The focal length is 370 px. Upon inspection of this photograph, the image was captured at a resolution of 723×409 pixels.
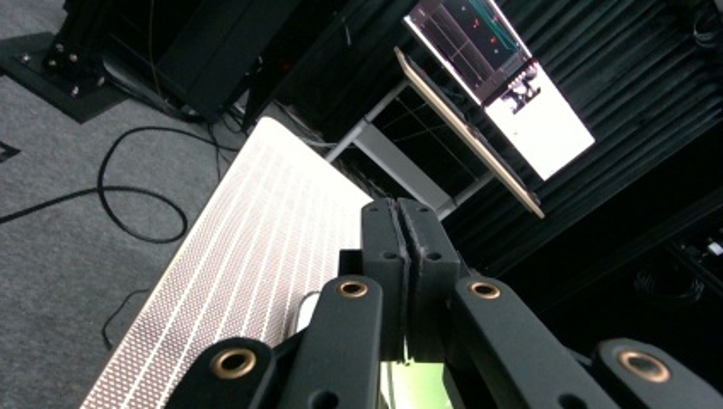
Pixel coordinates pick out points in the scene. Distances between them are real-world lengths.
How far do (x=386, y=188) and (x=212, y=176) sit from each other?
4.632 feet

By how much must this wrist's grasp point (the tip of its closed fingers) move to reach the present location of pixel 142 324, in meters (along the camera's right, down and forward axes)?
(-0.114, 0.050, 0.063)

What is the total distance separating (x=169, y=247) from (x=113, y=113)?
56.7cm

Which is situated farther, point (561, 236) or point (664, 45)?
point (664, 45)

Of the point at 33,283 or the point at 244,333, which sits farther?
the point at 33,283

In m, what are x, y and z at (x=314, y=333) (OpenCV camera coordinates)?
(-0.007, 0.020, 0.059)

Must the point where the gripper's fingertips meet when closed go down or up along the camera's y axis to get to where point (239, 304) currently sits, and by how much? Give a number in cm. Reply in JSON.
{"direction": "down", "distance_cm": 5.3}

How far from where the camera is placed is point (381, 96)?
225.1cm

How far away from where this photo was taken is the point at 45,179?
0.939 m

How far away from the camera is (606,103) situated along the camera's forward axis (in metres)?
2.232

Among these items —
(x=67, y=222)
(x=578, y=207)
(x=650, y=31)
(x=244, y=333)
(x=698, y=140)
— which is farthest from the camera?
(x=578, y=207)

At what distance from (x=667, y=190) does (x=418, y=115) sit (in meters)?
1.227

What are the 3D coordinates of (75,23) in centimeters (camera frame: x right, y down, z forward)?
(-88.0, -56.1, 113.1)

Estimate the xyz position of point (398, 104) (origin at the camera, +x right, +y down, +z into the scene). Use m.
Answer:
(0.213, -0.583, 2.155)

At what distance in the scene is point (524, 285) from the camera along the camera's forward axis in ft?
5.549

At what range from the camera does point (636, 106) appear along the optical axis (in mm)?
2236

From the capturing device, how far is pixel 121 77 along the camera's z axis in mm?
1390

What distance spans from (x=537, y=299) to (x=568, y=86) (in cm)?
131.4

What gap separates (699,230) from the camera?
4.684 ft

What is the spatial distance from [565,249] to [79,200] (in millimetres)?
1750

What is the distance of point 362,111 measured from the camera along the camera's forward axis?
2.306m

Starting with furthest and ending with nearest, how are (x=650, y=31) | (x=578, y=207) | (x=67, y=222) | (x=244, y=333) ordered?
(x=578, y=207) → (x=650, y=31) → (x=67, y=222) → (x=244, y=333)

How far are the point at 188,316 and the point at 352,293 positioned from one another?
0.528ft

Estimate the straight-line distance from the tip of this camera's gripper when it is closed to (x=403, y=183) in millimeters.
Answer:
2113

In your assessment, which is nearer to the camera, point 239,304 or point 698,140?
point 239,304

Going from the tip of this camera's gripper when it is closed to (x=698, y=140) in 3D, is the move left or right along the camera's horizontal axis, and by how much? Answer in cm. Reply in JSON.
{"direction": "right", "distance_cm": 122.0}

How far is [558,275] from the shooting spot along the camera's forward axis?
164.9 centimetres
